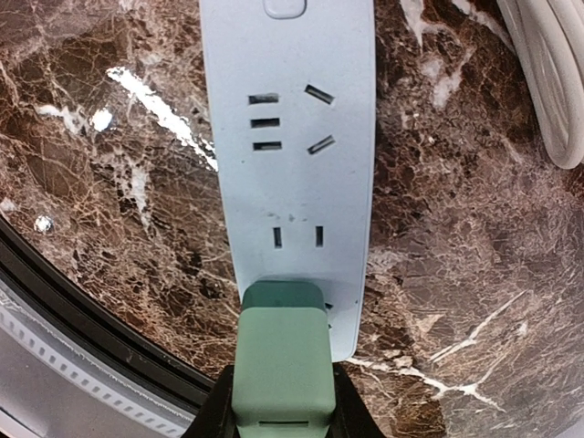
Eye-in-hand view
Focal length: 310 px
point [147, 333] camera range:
0.162 m
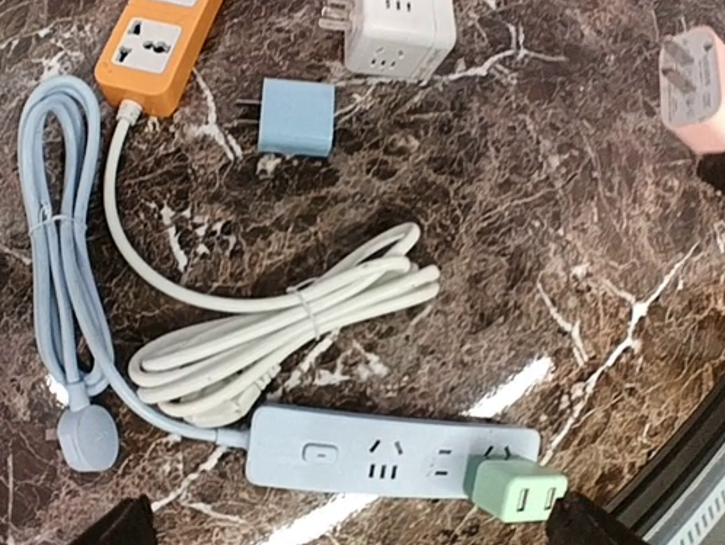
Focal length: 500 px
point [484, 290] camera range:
0.315 m
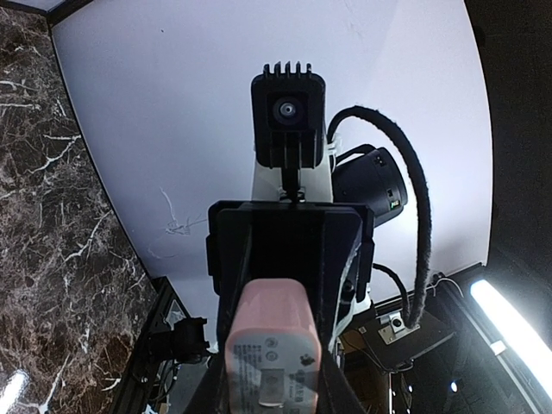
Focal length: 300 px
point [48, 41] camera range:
0.433 m
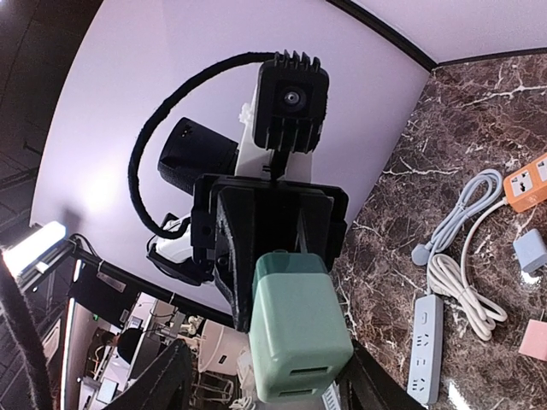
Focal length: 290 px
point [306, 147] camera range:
0.162 m
